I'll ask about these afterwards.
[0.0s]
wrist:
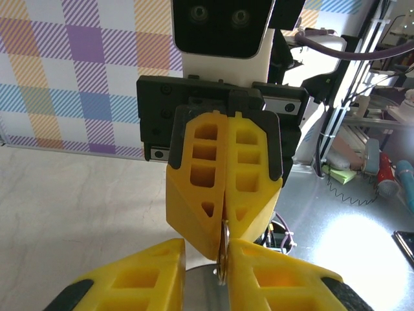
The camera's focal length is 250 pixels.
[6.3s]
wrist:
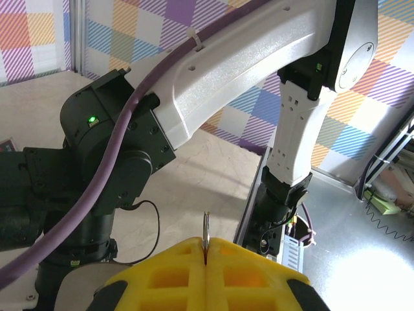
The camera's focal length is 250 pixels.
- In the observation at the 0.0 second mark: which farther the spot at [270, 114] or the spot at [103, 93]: the spot at [103, 93]
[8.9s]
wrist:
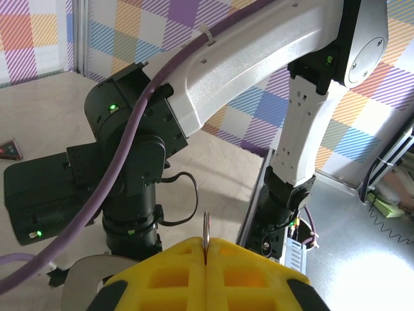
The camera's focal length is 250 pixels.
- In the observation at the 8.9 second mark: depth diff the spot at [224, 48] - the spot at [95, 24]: -64 centimeters
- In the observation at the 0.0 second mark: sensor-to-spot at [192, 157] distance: 11 centimeters
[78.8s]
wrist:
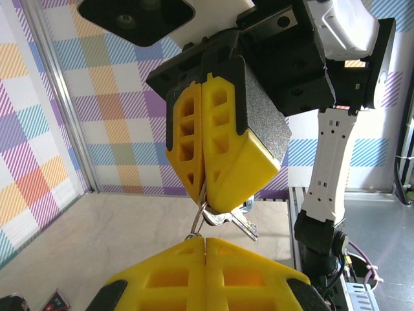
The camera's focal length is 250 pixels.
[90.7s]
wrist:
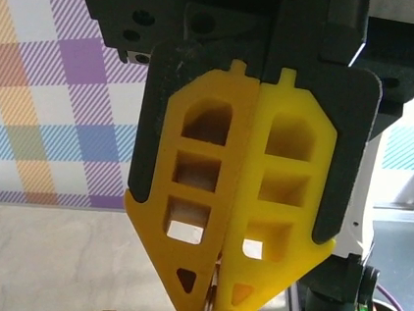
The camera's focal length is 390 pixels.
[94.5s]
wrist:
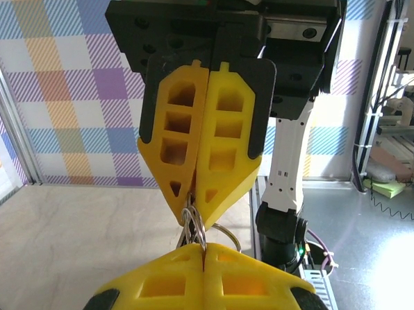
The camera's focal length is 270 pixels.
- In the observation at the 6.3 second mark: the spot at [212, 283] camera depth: 6 centimeters
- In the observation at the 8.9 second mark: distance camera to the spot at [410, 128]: 63 centimeters
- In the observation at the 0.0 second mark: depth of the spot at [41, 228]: 54 centimeters
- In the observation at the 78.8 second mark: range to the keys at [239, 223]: 13 centimeters
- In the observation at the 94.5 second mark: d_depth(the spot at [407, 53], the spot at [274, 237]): 298 centimeters
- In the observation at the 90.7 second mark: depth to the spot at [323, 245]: 9 centimeters
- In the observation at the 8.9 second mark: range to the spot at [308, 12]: 21 centimeters
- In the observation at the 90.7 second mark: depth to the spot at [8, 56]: 76 centimeters
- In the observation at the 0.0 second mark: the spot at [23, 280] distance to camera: 45 centimeters
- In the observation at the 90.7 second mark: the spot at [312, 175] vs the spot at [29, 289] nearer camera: the spot at [312, 175]
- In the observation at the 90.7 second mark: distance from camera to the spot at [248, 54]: 9 centimeters
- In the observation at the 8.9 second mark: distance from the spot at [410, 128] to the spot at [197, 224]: 59 centimeters
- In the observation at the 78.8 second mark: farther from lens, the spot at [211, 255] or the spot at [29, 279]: the spot at [29, 279]
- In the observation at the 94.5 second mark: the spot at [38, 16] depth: 70 centimeters
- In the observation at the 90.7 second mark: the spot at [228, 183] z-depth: 9 centimeters
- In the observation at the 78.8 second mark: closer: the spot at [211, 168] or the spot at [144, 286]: the spot at [144, 286]
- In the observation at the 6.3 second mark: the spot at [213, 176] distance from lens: 63 centimeters
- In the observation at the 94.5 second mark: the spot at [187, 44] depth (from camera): 12 centimeters
